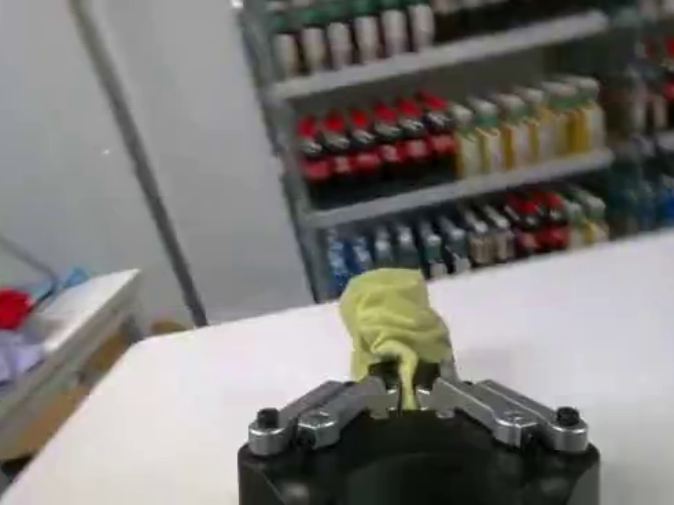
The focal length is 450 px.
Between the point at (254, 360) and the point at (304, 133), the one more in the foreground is the point at (254, 360).
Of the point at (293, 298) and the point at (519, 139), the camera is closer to the point at (519, 139).
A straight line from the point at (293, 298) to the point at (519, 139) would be 1.22 metres long.
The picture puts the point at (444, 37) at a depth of 1.21 metres.
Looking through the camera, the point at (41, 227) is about 1.98 metres away.
